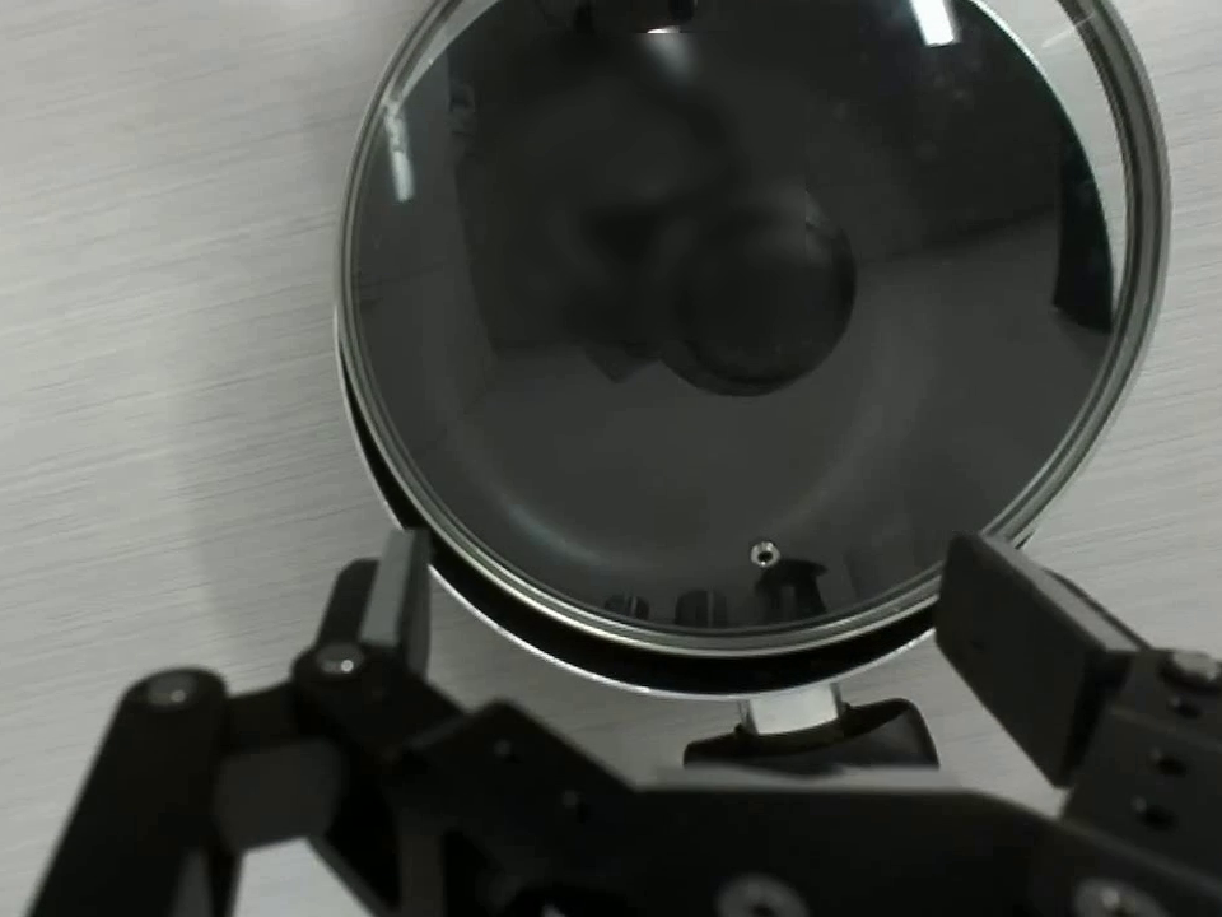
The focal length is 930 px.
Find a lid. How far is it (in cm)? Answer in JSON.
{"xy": [744, 307], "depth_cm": 24.4}
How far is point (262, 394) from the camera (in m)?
0.413
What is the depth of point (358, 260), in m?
0.302
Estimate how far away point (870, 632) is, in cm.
32.8
